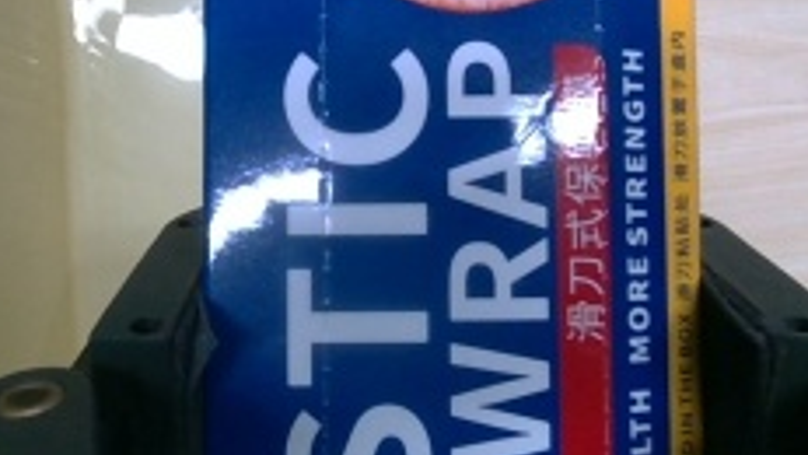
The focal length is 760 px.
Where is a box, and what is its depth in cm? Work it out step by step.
Pixel: (456, 201)
Edges: (208, 208), (697, 208)
Size in pixels = 697 − 208 = 489 px
Physical size ≈ 5.3 cm
Depth = focal length × physical size ÷ size in pixels = 760 × 5.3 ÷ 489 = 8.2 cm
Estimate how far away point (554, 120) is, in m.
0.082
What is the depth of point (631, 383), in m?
0.081
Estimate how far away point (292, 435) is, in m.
0.080
